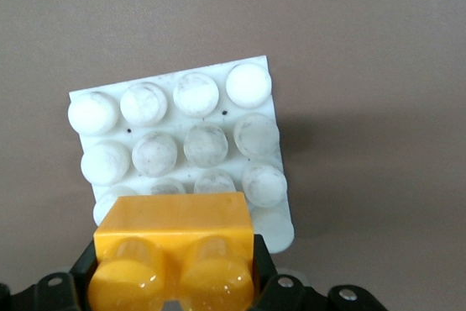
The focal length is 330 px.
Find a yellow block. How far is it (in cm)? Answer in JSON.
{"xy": [166, 247], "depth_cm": 12.1}
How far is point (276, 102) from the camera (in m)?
0.21
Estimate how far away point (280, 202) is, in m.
0.22
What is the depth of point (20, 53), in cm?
20.8
